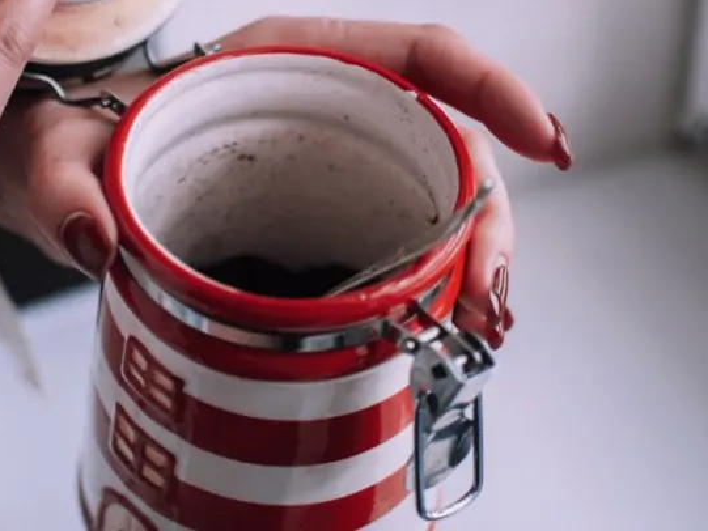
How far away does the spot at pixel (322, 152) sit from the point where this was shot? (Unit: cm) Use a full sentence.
From where the picture was taken, the spot at pixel (322, 152) is about 60 cm away.
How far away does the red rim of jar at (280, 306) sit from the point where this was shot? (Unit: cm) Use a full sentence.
From where the picture was taken, the red rim of jar at (280, 306) is about 50 cm away.
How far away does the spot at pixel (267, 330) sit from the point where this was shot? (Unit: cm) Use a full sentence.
From where the picture was taken, the spot at pixel (267, 330) is about 51 cm away.
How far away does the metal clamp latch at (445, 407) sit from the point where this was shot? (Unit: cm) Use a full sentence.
From where the picture was taken, the metal clamp latch at (445, 407) is about 51 cm away.
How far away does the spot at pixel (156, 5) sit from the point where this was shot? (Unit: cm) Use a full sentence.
From where the picture was taken, the spot at pixel (156, 5) is about 64 cm away.
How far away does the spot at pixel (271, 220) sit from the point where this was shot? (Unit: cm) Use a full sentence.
From where the picture was taken, the spot at pixel (271, 220) is about 63 cm away.
